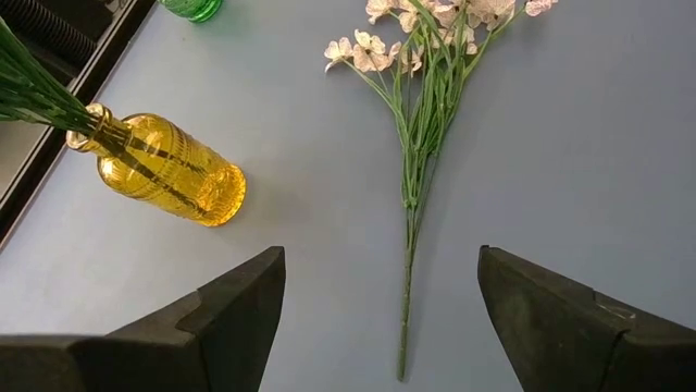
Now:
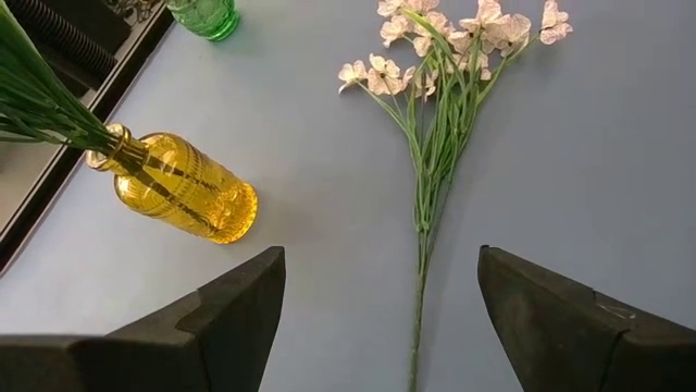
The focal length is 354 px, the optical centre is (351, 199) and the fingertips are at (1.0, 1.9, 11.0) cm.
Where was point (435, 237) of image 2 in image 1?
[423, 213]
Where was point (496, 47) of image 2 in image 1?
[482, 21]
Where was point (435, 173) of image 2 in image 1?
[422, 149]
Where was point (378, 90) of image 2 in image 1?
[364, 67]
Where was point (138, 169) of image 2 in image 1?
[121, 150]
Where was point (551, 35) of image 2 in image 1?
[537, 6]
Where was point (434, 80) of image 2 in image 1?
[420, 55]
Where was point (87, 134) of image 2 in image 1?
[65, 113]
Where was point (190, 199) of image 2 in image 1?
[176, 181]
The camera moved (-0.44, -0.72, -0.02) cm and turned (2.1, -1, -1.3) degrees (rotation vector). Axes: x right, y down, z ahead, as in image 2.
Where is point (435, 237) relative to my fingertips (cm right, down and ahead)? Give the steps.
Match in image 1: (423, 213)
Lens distortion: small
With the camera's turn undone = (423, 213) rotated by (-2.1, 1, 1.3) degrees = (429, 228)
Parallax in y = 228 - 237 = -9 px, too small to triangulate
Estimated depth ~ 25.4 cm
Right of the camera = (x - centre x) * depth / focal length = (435 - 351) * 25.4 / 354 = 6.0 cm
Down from the camera = (y - centre y) * depth / focal length = (237 - 199) * 25.4 / 354 = 2.7 cm
From the fingertips = (right, down, depth) - fingertips = (6.0, 2.7, 25.4) - (1.0, 1.9, 11.0) = (5.0, 0.8, 14.4) cm
If I closed now, would that point be between the fingertips? no
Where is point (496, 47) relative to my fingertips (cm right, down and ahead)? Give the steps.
Match in image 1: (482, 21)
Lens distortion: small
With the camera's turn undone = (482, 21) rotated by (-2.1, 1, 1.3) degrees = (491, 39)
Parallax in y = 39 - 47 = -8 px, too small to triangulate
Estimated depth ~ 28.5 cm
Right of the camera ~ 11.8 cm
Down from the camera ~ -12.4 cm
From the fingertips = (right, down, depth) - fingertips = (11.8, -12.4, 28.5) - (1.0, 1.9, 11.0) = (10.8, -14.3, 17.5) cm
If I closed now, would that point be between the fingertips? no
